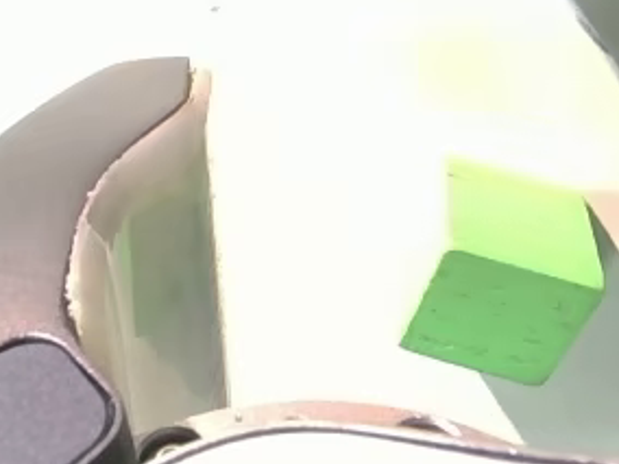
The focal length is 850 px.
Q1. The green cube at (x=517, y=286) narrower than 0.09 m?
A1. yes

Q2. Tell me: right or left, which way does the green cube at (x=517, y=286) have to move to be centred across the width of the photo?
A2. left

